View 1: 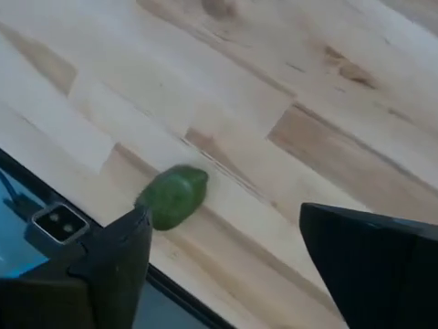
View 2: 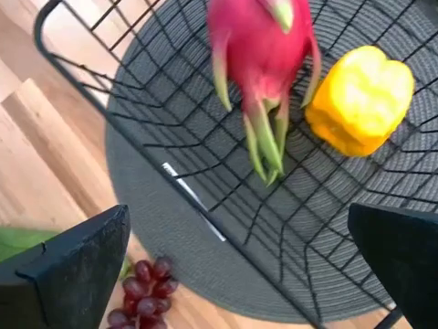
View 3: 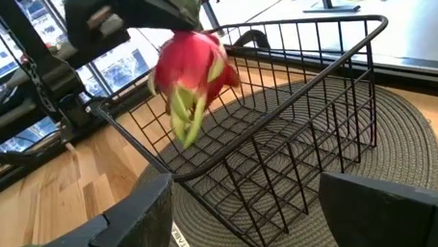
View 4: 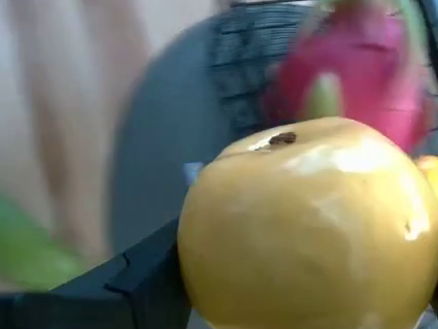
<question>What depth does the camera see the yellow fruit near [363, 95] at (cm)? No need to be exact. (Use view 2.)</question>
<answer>approx. 23 cm</answer>
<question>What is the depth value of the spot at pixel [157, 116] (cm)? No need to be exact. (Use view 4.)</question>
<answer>approx. 27 cm</answer>
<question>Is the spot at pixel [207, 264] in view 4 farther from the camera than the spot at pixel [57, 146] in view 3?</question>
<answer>nope</answer>
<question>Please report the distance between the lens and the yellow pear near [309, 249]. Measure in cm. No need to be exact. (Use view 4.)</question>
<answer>approx. 6 cm</answer>
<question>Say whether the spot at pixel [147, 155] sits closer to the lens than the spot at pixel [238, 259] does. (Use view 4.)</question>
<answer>nope</answer>
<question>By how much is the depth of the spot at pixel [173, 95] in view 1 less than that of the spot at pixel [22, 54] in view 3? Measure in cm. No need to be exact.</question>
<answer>34 cm</answer>
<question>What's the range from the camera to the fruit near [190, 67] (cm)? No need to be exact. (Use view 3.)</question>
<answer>approx. 33 cm</answer>
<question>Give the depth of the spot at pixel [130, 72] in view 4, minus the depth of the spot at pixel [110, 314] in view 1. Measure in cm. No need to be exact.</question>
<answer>21 cm</answer>
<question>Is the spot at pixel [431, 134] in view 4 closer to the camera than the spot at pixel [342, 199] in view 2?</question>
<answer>nope</answer>
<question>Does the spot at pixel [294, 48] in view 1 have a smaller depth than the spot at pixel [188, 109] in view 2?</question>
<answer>yep</answer>
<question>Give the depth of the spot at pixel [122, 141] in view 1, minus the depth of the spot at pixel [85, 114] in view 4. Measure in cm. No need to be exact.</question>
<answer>4 cm</answer>
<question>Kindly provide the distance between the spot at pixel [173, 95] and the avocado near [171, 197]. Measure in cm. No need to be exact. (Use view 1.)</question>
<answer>approx. 10 cm</answer>
